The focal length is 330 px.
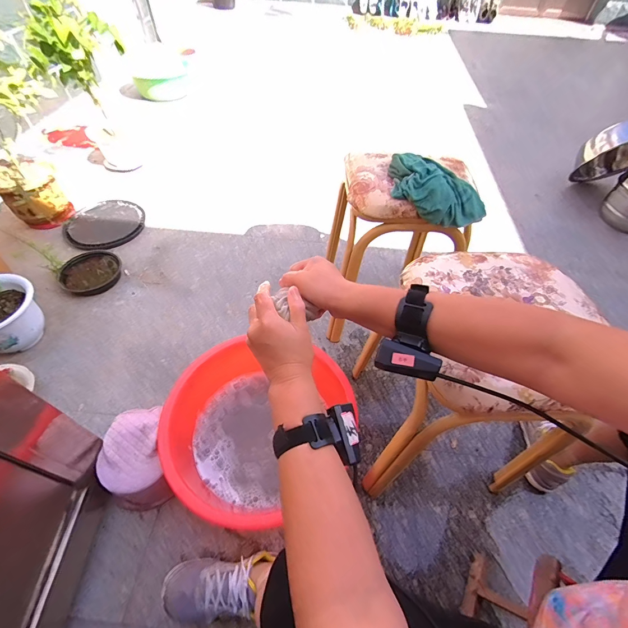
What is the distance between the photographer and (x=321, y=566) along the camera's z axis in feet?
0.903

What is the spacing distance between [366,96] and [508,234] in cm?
146.5

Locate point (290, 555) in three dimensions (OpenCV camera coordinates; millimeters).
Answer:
(-21, 218, 295)

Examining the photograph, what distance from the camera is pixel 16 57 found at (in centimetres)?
111.5

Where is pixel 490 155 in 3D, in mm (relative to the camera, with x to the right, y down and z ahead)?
(1005, -906, 1867)

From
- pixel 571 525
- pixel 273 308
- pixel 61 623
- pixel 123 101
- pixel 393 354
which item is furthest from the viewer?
pixel 123 101

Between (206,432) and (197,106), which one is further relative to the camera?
(197,106)

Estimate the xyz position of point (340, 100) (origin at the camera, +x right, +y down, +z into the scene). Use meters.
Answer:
(0.182, -1.494, 2.288)

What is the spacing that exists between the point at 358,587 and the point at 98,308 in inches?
46.79

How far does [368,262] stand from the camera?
1310mm

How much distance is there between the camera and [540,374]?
307 millimetres

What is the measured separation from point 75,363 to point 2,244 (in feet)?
1.783

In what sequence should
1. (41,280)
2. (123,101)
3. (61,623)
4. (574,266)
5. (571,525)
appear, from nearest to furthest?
(61,623), (571,525), (41,280), (574,266), (123,101)

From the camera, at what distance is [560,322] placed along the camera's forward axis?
301mm

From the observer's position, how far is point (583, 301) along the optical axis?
21.11 inches

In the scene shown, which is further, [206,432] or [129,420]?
[206,432]

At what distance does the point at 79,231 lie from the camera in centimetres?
132.7

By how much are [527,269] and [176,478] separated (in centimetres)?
79.3

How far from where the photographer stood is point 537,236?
1.424 metres

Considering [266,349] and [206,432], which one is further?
[206,432]

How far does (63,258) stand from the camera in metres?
1.224

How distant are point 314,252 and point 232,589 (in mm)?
1074

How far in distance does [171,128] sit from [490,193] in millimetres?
1976
